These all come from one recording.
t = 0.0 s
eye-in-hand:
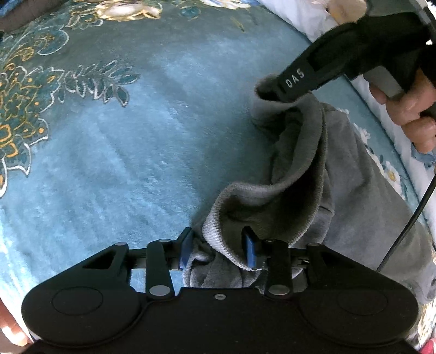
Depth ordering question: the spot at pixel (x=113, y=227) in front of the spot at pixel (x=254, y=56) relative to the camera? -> yes
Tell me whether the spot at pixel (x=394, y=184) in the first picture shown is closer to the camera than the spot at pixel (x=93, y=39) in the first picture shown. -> no
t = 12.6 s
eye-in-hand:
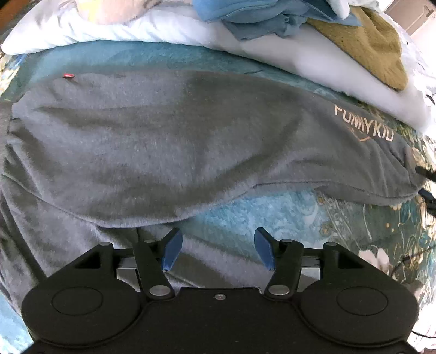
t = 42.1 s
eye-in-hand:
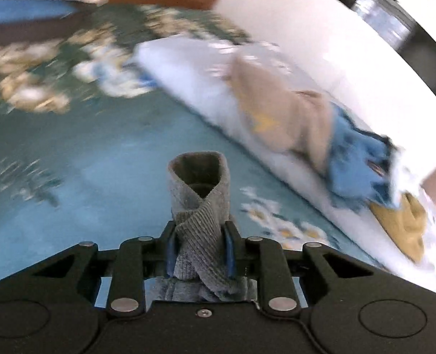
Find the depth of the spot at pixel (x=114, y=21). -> It's 66.5 centimetres away.
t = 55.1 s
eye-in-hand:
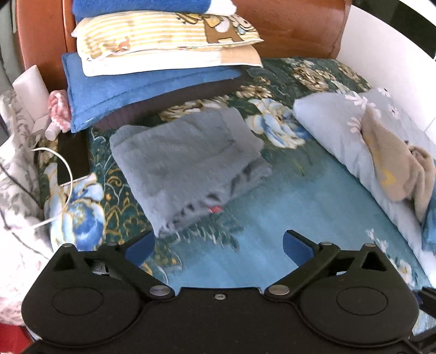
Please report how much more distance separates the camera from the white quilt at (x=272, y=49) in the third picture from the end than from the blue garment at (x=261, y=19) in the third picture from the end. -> It's 3.4 centimetres deeper.
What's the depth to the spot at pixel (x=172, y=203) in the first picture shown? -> 16.9 centimetres or so.
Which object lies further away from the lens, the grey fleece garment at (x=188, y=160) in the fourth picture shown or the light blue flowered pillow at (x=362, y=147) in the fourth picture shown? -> The light blue flowered pillow.
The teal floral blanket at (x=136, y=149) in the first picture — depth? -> Maybe 16.9 centimetres.
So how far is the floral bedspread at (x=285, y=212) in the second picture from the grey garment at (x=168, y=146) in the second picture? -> That's roughly 15.4 centimetres.
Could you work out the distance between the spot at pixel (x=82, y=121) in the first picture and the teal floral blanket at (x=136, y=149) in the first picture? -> Around 6.8 centimetres.
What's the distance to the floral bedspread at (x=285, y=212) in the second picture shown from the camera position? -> Its depth is about 22.5 centimetres.
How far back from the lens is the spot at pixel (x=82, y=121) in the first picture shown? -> Maybe 15.8 centimetres.
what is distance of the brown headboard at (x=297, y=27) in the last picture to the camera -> Maybe 72.7 centimetres.
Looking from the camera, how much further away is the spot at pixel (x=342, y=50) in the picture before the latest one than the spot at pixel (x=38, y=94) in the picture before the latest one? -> By about 114.4 centimetres.
